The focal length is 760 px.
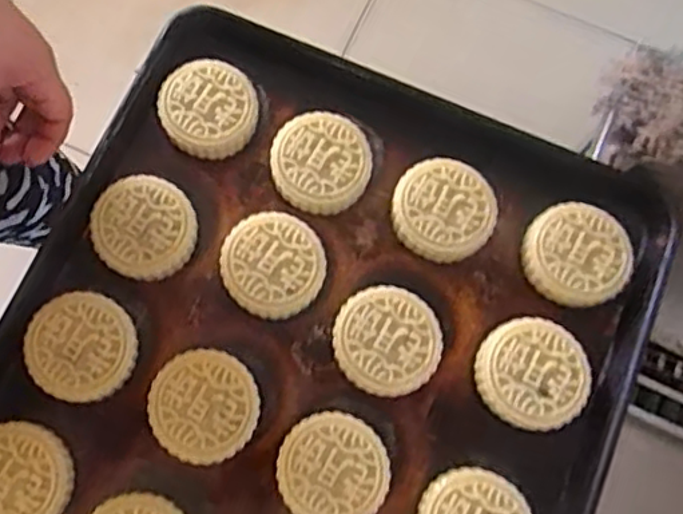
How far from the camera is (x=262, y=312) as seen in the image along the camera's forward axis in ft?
1.691

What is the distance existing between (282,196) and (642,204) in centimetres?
25.6

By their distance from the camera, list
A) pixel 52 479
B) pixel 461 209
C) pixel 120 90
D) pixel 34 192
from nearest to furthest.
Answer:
pixel 52 479 < pixel 461 209 < pixel 34 192 < pixel 120 90

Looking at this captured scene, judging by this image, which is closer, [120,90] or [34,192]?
[34,192]

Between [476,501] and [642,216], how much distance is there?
235mm

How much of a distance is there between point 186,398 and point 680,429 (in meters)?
0.337

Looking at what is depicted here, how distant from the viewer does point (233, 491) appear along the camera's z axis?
0.495 m

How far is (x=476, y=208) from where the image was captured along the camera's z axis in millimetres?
534

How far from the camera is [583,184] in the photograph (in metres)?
0.562

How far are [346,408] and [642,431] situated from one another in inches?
8.82

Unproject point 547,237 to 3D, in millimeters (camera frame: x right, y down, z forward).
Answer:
(143, -14, 537)

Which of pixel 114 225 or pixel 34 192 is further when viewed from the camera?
pixel 34 192

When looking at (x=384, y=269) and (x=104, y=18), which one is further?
(x=104, y=18)

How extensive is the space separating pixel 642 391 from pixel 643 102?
0.221 metres

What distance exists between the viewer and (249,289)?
1.678 feet

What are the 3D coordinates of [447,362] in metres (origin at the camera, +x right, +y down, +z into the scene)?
(0.073, 0.072, 0.531)

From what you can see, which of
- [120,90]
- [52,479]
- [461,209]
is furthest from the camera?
[120,90]

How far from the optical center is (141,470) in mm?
499

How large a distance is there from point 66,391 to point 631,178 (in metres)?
0.415

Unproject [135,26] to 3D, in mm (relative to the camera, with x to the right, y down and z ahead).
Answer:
(-366, -410, 1320)

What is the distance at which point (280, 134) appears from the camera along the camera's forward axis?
0.539m

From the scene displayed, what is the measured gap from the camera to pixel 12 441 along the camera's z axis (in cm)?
47.7

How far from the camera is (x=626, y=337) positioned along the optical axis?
0.536 meters
